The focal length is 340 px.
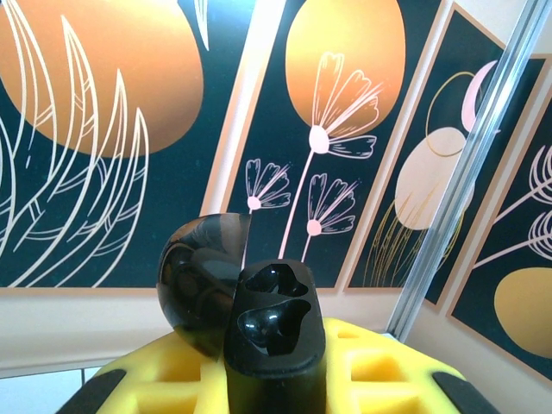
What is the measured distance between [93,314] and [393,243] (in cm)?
63.9

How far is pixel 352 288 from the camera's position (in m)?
0.795

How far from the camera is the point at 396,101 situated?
0.659m

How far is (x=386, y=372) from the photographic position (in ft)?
0.216

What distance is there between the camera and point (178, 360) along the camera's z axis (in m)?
0.069

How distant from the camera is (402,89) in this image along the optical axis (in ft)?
2.152

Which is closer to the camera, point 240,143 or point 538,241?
point 240,143

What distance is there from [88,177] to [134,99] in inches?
4.64

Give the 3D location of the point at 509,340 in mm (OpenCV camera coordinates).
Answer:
(500, 279, 718)

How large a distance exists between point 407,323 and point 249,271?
3.073ft

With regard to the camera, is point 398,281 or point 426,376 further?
point 398,281

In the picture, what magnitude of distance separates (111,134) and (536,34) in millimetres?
886

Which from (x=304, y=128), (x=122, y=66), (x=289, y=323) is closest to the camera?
(x=289, y=323)

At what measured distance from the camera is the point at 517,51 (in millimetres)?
751

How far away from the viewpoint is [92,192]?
45.3 cm

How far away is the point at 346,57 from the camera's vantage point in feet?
1.870

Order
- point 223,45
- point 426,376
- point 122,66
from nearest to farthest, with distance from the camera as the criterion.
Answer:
point 426,376 < point 122,66 < point 223,45

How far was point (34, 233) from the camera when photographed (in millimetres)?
436

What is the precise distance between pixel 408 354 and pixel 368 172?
2.136 feet

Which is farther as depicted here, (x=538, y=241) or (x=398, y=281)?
(x=398, y=281)

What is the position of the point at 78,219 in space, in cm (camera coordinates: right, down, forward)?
(-26.3, 1.4, 45.6)

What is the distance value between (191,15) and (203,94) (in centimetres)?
9.8

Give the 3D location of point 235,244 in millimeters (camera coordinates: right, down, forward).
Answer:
(-9, 8, 77)
